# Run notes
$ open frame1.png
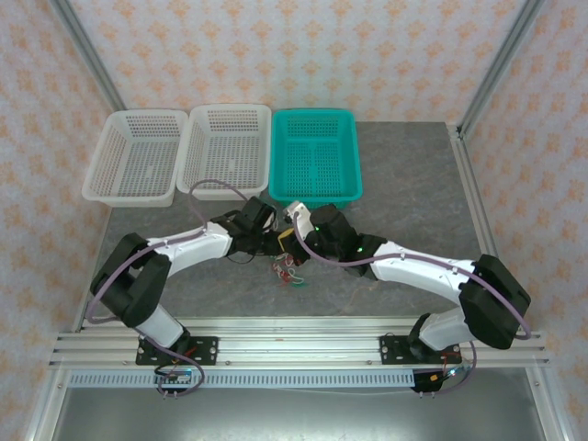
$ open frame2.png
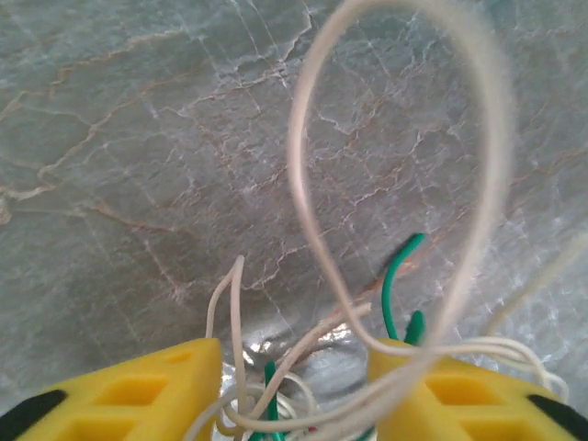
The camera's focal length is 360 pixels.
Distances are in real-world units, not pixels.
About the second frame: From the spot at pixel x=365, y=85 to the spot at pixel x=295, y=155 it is 3.7 centimetres.
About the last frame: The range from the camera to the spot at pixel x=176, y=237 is 11.1 centimetres.
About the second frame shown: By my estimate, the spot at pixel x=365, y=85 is 12.8 centimetres from the camera.
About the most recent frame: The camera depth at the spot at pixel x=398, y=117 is 13.4 centimetres.
